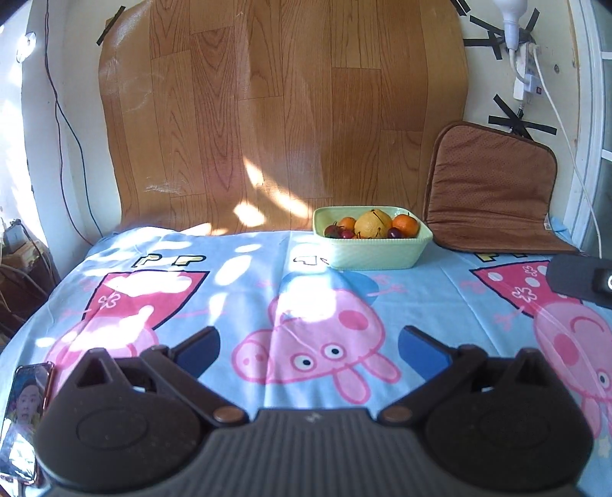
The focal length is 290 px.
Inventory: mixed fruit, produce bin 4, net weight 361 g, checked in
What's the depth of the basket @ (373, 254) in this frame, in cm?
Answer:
Approximately 39.1 cm.
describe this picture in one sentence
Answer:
A black two-jaw gripper faces a blue cloth printed with pink cartoon pigs, with a pale green container of fruit near the back.
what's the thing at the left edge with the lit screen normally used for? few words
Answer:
calls, messages and apps
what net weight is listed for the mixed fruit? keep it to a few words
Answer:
361 g
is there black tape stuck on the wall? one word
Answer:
Yes
